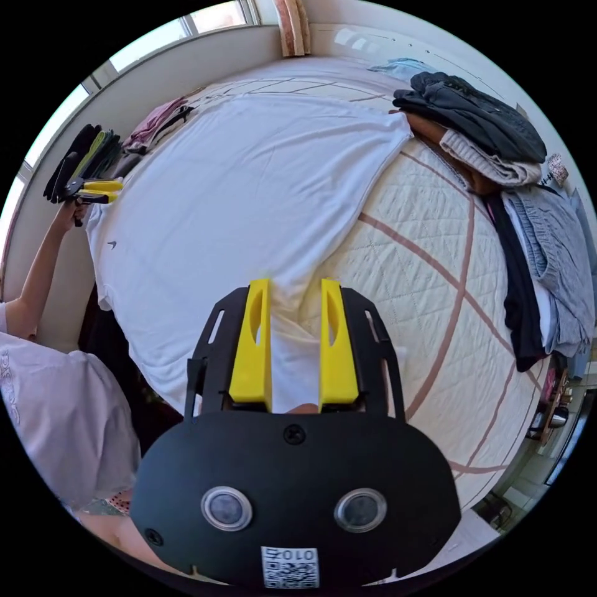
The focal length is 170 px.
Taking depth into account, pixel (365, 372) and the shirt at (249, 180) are 0.252 meters apart.
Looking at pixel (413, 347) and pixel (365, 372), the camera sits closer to pixel (365, 372).
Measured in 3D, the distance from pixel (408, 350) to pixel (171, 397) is 0.287 meters.
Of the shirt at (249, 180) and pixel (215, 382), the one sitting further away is the shirt at (249, 180).
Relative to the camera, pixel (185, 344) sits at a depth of 0.168 meters.
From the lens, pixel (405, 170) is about 0.190 meters away.
